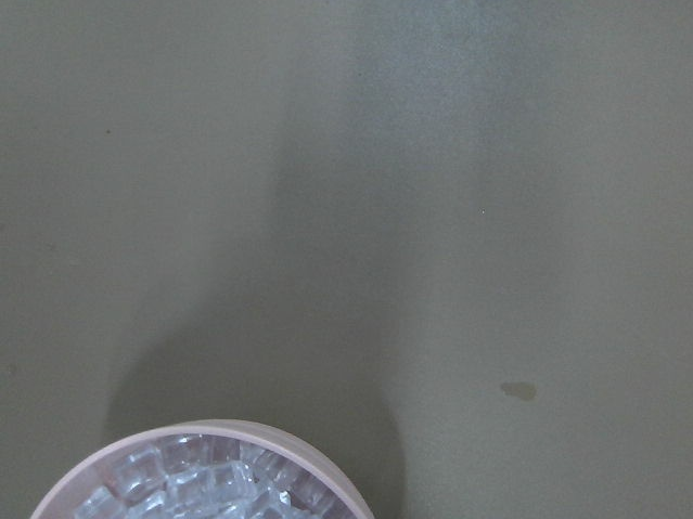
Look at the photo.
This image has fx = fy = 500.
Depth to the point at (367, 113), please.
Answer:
It's about 331 millimetres away.
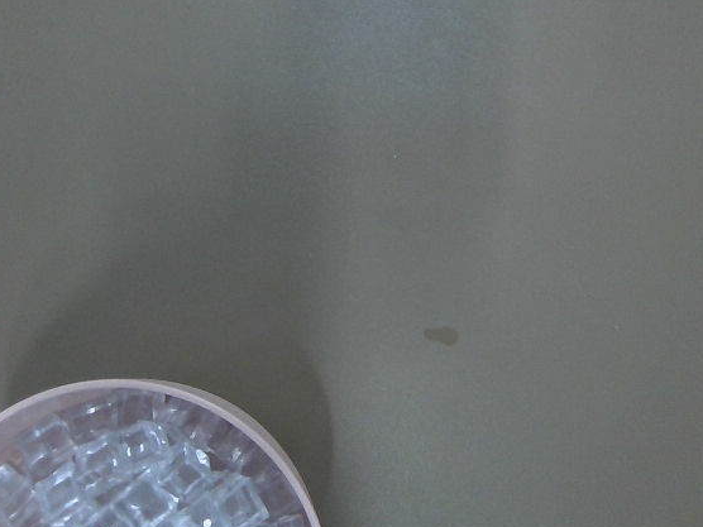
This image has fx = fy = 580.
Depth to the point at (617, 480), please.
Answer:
It's about 368 millimetres away.
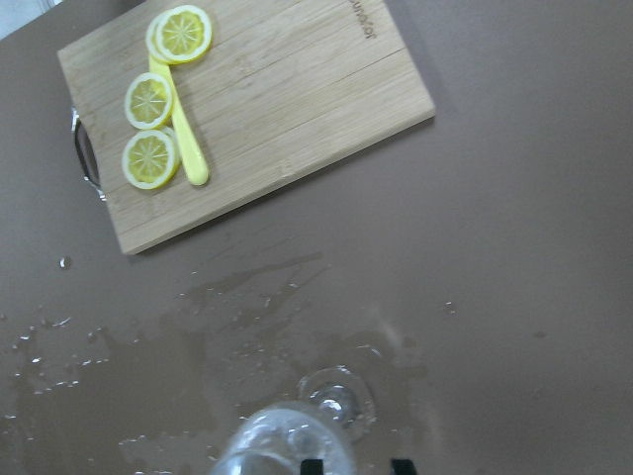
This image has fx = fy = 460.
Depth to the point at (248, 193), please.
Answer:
It's about 427 millimetres away.
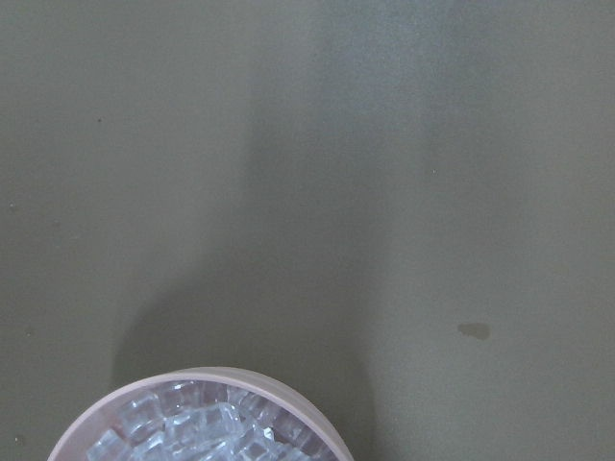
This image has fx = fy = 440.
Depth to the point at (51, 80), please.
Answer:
It's about 356 millimetres away.
